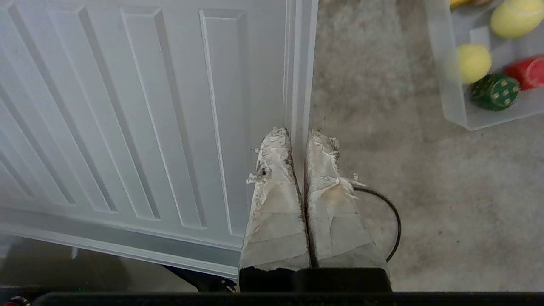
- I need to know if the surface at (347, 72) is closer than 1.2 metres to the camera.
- Yes
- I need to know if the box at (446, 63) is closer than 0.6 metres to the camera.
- Yes
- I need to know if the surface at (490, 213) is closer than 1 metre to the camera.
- Yes
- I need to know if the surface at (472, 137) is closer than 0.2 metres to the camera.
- No
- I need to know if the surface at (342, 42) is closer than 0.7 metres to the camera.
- Yes
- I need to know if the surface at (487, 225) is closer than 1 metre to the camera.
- Yes
